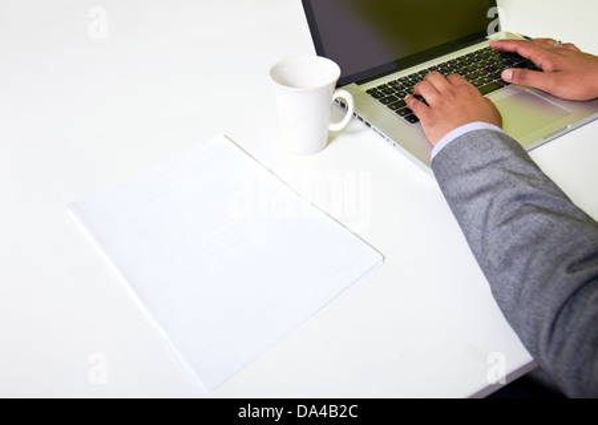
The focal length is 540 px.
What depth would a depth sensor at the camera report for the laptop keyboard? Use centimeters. 70.7 centimetres
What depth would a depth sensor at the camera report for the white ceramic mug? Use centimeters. 54.5 centimetres
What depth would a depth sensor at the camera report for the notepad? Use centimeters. 49.1 centimetres
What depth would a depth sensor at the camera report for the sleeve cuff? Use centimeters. 55.0 centimetres
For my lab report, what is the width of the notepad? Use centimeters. 20.3 centimetres
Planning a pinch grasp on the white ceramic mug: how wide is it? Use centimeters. 10.5 centimetres
